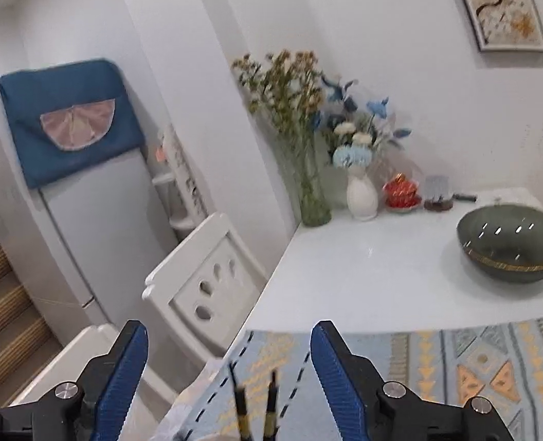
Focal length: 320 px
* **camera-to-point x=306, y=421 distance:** 35.8 centimeters
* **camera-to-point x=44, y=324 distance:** 116.7 centimeters
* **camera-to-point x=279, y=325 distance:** 57.8 centimeters
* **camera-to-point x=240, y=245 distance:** 84.2 centimeters
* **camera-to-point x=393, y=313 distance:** 51.7 centimeters
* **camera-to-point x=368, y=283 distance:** 62.3 centimeters
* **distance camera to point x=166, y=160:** 90.8 centimeters
